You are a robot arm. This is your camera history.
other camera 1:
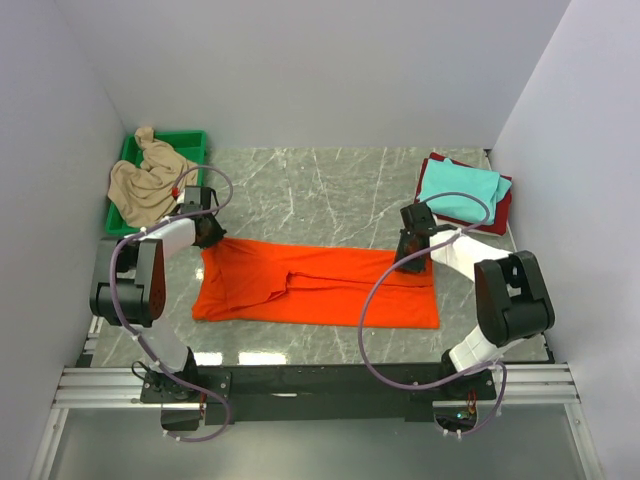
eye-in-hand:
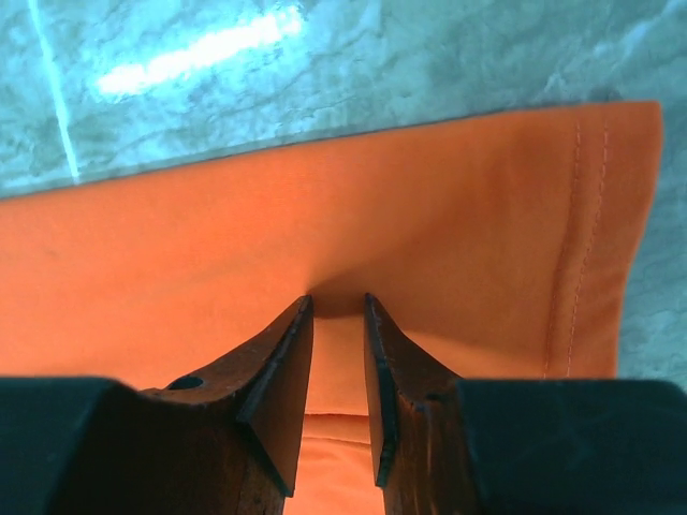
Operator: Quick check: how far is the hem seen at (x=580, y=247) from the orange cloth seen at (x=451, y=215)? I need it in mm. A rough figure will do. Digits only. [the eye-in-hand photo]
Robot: 40
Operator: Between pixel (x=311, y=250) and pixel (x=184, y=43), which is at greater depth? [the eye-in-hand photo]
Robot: pixel (x=311, y=250)
